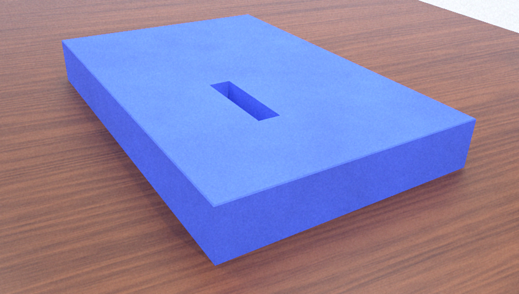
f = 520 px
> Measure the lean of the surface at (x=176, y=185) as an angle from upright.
0 deg
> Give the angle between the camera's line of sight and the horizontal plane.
29 deg
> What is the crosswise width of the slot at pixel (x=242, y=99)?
1 cm
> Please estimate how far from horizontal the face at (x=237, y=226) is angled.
90 deg
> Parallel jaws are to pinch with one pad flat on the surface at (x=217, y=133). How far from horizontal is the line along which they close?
90 deg
